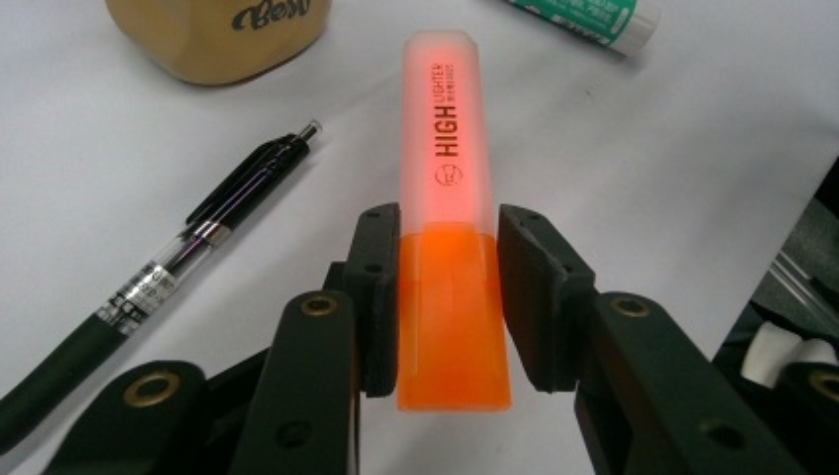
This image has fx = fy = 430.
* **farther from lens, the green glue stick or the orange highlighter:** green glue stick
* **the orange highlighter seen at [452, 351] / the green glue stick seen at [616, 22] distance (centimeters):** 20.5
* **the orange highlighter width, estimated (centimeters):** 2.1
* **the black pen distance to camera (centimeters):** 12.0
